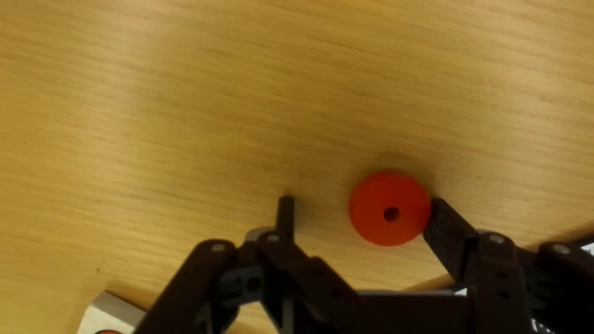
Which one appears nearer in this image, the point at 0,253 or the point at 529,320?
the point at 529,320

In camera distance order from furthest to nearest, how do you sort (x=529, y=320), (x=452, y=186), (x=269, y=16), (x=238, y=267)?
(x=452, y=186) > (x=269, y=16) > (x=238, y=267) > (x=529, y=320)

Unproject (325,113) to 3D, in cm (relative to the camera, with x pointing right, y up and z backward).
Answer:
(1.2, 2.5, -15.1)

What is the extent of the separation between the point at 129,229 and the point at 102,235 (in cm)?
1.5

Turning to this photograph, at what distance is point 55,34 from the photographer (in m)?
0.144

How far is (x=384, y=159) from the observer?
0.514 ft

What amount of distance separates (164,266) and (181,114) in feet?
0.268

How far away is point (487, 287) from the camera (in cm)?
8.9

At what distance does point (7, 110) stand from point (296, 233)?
14.5 cm

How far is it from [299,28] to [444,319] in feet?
0.382

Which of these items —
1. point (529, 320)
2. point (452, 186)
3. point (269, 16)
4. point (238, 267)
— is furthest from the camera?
point (452, 186)

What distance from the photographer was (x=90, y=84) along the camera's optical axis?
0.492ft

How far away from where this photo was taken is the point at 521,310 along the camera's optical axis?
8.1 centimetres

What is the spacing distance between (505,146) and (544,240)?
0.055 meters

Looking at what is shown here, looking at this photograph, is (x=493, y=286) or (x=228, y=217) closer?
(x=493, y=286)

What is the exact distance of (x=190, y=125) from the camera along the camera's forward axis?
0.154 meters

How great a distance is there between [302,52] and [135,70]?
0.073 meters

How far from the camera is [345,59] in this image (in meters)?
0.144

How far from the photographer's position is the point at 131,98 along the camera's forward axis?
0.151 metres

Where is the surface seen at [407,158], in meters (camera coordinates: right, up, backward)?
(0.050, 0.005, -0.156)

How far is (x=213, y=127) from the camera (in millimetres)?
155

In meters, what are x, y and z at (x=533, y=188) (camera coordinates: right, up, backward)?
(0.110, -0.009, -0.159)

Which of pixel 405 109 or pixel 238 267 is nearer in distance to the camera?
pixel 238 267
